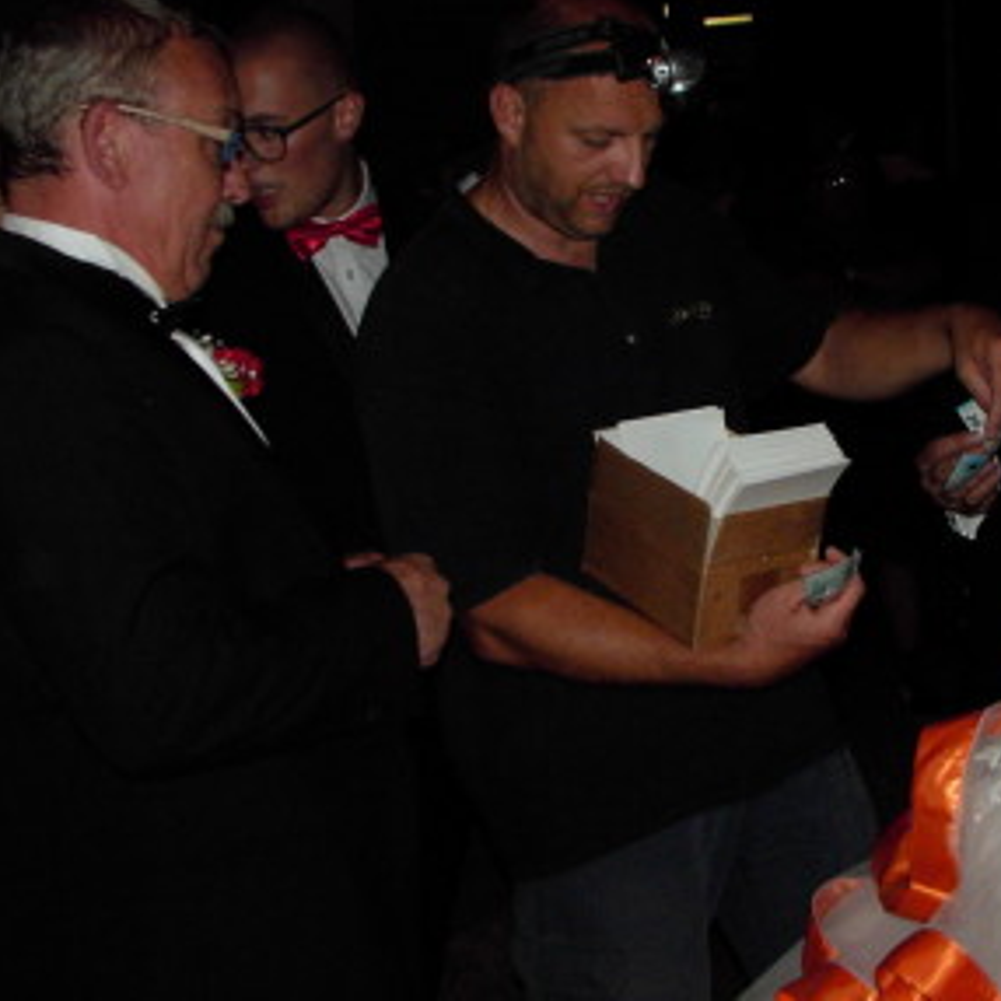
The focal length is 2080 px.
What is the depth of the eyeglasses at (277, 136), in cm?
236.5
